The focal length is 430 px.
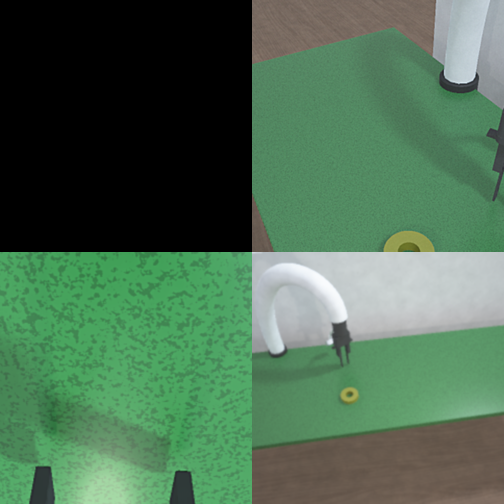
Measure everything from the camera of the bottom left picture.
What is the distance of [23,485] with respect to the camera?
0.126m

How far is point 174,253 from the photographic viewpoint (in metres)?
0.076

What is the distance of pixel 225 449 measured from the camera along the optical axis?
0.365ft

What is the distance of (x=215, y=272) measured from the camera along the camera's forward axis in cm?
7.8

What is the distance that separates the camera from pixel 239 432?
107mm
